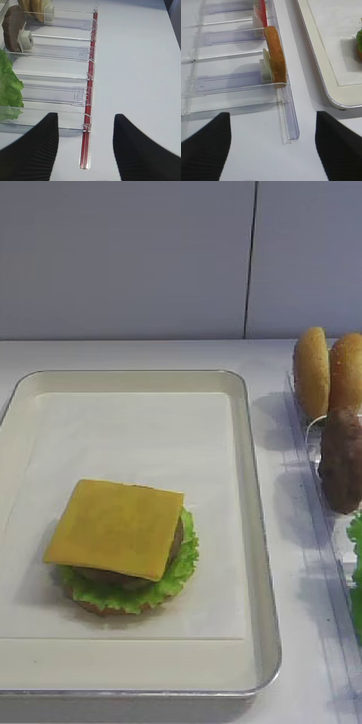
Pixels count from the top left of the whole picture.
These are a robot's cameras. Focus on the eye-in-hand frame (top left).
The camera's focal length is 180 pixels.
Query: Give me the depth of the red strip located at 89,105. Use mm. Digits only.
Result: 329
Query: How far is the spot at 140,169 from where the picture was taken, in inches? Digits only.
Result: 3
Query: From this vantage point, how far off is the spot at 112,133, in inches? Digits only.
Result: 12
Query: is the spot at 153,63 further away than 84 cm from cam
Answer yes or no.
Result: No.
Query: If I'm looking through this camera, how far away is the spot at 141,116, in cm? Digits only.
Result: 32
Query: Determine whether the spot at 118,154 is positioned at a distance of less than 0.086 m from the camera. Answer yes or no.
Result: No.
